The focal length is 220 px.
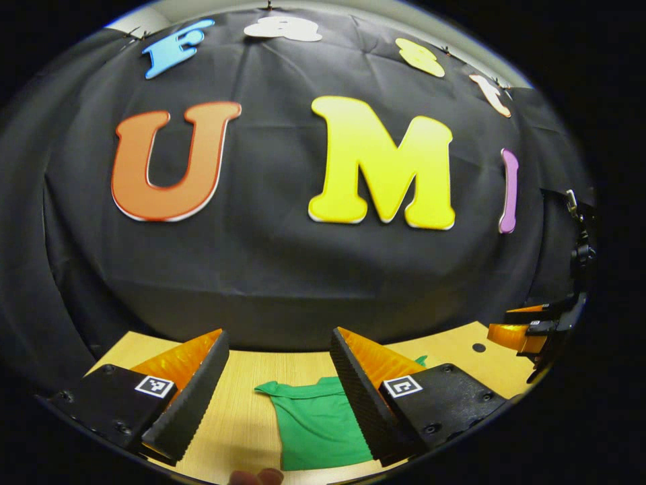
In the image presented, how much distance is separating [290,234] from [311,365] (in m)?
0.316

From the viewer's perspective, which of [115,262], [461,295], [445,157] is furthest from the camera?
[461,295]

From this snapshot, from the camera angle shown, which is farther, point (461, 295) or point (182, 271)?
point (461, 295)

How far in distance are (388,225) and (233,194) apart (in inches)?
11.60

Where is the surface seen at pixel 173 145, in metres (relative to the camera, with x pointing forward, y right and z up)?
(0.312, -0.286, 0.227)

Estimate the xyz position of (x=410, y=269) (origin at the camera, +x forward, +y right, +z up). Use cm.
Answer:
(43.9, 19.3, -6.5)

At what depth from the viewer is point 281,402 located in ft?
0.868

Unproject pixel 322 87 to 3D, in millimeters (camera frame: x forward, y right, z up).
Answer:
(345, 20, 372)

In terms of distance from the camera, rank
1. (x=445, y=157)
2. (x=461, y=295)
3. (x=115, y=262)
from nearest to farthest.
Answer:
(x=115, y=262) < (x=445, y=157) < (x=461, y=295)

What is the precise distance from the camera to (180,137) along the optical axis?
31.3cm

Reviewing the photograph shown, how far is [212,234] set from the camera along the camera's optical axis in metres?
0.347

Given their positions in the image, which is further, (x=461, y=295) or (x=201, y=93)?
(x=461, y=295)

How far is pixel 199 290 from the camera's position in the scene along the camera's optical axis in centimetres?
35.0

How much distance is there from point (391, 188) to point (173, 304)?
0.508 meters

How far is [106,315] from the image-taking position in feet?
0.998

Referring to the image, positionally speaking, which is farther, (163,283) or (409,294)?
(409,294)

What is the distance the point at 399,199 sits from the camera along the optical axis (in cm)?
39.8

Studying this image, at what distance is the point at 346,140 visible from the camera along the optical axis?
0.364 m

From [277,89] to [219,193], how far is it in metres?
0.287

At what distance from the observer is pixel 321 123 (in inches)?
13.98

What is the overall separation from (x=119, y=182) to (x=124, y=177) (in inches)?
0.72

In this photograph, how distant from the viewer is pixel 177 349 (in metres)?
0.089

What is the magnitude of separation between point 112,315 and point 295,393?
0.493m
